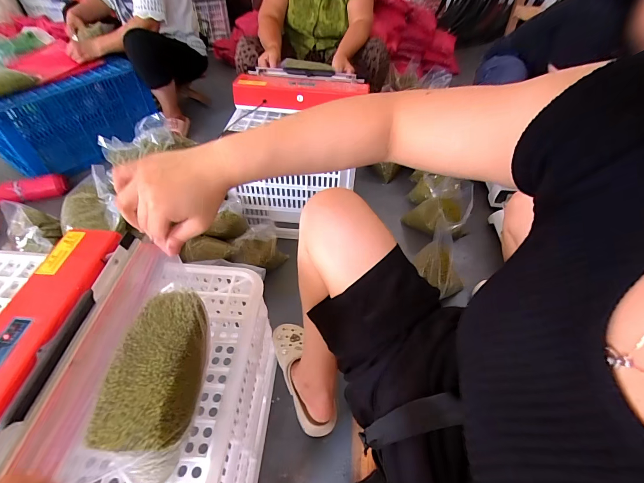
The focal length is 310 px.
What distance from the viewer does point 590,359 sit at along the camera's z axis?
0.572 ft

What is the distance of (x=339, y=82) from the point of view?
101.8cm

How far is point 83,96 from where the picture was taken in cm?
123.8

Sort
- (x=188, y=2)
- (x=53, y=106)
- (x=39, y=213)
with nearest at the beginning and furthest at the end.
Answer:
(x=39, y=213) → (x=53, y=106) → (x=188, y=2)

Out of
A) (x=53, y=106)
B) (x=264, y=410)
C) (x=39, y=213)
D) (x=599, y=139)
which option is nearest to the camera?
(x=599, y=139)

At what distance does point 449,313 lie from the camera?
0.491m

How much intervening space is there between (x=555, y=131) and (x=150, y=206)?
1.164 feet

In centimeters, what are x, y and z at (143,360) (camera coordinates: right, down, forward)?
(-19.9, 13.3, 34.7)

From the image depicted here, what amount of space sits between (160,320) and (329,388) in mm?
385

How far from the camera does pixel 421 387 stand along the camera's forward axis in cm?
36.4

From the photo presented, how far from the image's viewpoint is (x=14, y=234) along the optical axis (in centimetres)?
75.5

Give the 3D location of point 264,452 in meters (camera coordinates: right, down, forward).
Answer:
(-0.124, 0.455, 0.672)

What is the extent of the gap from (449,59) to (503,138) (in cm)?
241.7

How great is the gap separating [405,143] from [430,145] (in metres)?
0.032

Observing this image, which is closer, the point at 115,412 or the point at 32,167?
the point at 115,412

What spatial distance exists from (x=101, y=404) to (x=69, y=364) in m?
0.113

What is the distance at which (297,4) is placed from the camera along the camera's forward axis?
1.261 meters

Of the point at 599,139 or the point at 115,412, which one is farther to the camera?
the point at 115,412

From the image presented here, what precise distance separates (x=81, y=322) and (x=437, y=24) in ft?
8.754

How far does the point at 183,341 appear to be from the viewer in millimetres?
370

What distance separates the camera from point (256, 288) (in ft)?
1.914

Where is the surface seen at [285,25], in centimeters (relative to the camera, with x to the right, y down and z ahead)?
(-14.7, -87.7, 126.4)

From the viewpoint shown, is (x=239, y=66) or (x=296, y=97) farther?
(x=239, y=66)
